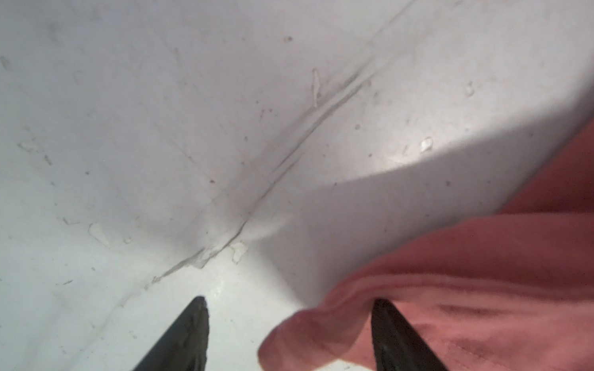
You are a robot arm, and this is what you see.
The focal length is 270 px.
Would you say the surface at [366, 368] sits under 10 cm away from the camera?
no
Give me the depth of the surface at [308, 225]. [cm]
~9.9 cm
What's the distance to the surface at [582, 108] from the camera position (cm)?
~7.2 cm
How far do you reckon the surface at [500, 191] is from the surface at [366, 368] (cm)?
~10.5 cm
